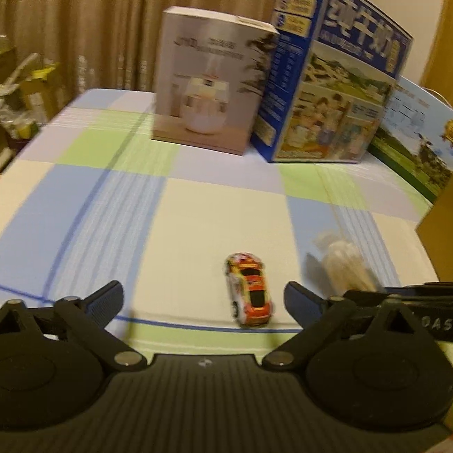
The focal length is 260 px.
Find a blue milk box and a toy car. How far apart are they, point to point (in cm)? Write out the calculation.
Blue milk box: pixel (340, 55), depth ~ 25.2 cm
Toy car: pixel (253, 307), depth ~ 17.9 cm
Offset across the image ~ 30.9 cm
Depth offset = 25.2 - 17.9 = 7.3 cm
Straight-line distance = sqrt(offset across the image**2 + depth offset**2) = sqrt(30.9**2 + 7.3**2) = 31.8 cm
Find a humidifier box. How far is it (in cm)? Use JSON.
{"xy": [214, 60], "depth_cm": 26.5}
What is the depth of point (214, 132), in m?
0.34
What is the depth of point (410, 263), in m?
0.27
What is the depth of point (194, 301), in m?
0.20
